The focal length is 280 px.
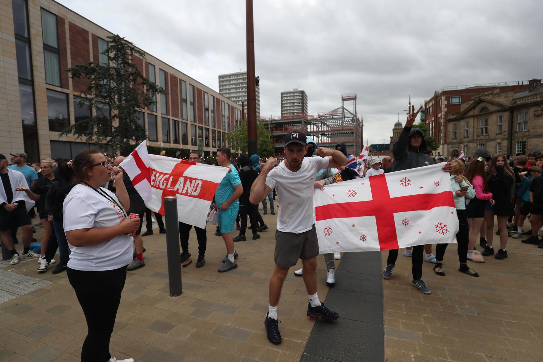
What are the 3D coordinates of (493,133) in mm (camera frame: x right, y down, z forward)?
(31849, -6792, 40531)

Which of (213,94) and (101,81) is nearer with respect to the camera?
(101,81)

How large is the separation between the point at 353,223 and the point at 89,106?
20.1 metres

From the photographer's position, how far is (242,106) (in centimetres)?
4897

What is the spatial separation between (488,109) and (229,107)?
44855 mm

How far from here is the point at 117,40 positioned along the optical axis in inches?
667

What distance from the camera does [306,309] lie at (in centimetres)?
342

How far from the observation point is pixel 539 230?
686 cm

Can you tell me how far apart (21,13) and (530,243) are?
99.5 feet

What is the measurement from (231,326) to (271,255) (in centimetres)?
250

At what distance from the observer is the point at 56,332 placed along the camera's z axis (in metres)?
3.02

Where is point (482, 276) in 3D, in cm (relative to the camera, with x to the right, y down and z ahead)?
(325, 148, 436)

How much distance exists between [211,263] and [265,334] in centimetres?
243

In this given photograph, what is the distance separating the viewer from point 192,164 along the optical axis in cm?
505

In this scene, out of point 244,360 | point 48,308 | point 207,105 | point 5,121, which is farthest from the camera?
point 207,105

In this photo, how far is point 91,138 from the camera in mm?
18859

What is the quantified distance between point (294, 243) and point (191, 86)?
4673 centimetres

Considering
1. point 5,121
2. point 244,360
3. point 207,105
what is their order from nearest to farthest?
1. point 244,360
2. point 5,121
3. point 207,105

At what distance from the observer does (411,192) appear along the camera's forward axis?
3.78 meters

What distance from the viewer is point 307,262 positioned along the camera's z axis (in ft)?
9.70

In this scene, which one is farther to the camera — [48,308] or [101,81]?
[101,81]

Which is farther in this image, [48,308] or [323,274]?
[323,274]

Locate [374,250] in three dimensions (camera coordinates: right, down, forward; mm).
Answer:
(1319, 890, 3623)
